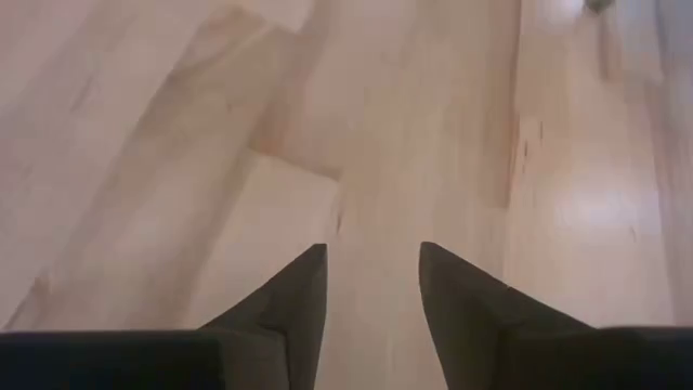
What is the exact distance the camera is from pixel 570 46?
0.262 meters

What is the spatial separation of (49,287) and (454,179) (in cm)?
18.0

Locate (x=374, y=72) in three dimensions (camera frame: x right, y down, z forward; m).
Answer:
(0.017, -0.071, 0.200)

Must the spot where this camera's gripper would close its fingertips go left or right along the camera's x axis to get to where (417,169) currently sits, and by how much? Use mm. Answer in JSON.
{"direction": "right", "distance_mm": 28}

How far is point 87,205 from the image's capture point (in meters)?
0.136

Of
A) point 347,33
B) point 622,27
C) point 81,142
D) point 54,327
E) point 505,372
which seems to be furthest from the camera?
point 622,27

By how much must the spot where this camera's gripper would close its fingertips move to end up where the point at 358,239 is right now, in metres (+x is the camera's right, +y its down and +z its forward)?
(-0.004, 0.001, 0.052)

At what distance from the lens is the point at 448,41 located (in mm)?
227

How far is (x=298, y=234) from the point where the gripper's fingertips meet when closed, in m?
0.055

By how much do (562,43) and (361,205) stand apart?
0.216 metres

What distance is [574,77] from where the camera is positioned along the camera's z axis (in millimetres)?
249

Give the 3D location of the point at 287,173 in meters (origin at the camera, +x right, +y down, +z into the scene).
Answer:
(-0.026, -0.011, 0.163)

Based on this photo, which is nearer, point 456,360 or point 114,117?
point 456,360

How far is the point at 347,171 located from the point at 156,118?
0.293 feet

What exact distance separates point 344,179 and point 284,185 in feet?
0.096

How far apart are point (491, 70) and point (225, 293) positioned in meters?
0.206

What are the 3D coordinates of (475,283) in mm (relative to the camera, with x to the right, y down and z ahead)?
(29, 19, 78)

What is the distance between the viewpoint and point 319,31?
200 millimetres

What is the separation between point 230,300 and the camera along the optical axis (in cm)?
13.8

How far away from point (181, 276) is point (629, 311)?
0.225 m

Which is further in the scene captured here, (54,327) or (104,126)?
(104,126)

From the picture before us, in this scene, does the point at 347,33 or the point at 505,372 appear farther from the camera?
the point at 347,33

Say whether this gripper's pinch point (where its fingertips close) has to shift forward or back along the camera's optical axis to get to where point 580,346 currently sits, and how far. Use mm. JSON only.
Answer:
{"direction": "back", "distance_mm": 64}

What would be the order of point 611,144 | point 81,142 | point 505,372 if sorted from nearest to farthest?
1. point 505,372
2. point 81,142
3. point 611,144

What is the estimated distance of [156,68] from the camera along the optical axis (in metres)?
0.165

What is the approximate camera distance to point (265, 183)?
15.9 centimetres

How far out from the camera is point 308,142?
17.2 cm
